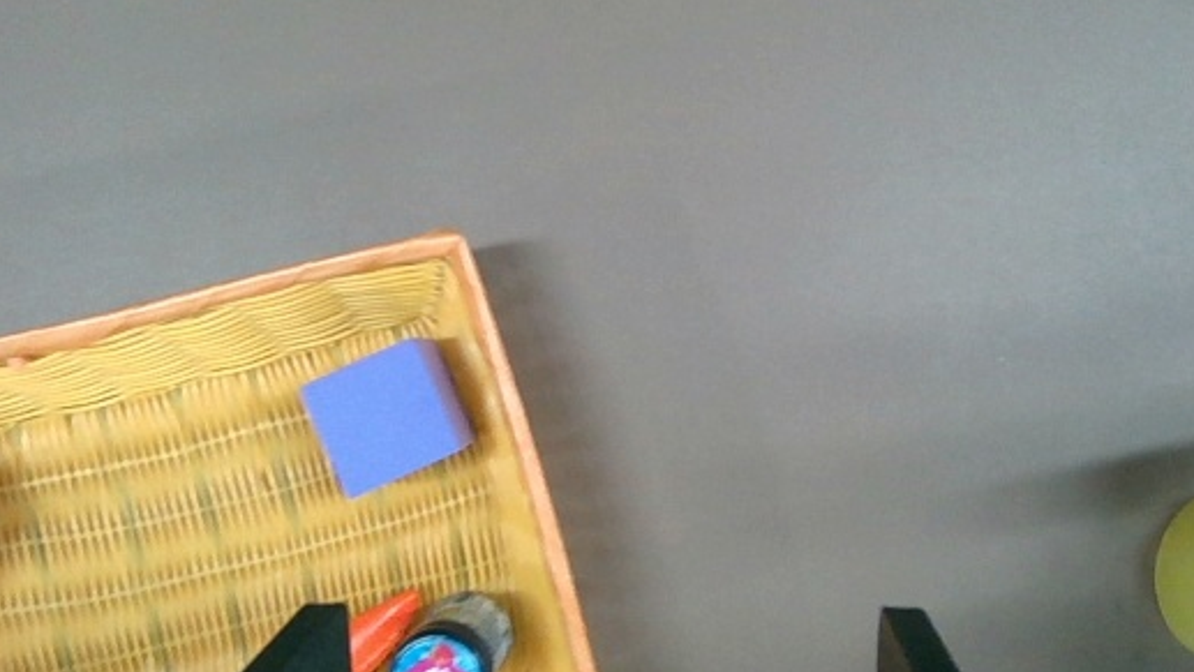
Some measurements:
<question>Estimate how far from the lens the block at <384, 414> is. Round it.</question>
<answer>about 43 centimeters</answer>
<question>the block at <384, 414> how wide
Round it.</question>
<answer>about 7 centimeters</answer>
